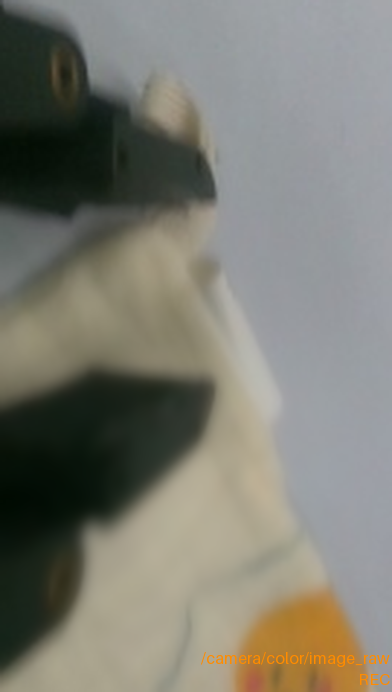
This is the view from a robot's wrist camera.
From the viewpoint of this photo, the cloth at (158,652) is 12 cm away.
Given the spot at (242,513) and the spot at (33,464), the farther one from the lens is the spot at (242,513).
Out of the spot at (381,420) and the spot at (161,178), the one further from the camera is the spot at (381,420).
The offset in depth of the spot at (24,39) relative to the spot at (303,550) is -8 cm.
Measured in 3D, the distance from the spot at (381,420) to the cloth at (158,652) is 7 cm.
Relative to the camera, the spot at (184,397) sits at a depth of 10 cm.
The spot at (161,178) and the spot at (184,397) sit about 3 cm from each other.
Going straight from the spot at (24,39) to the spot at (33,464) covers 5 cm.
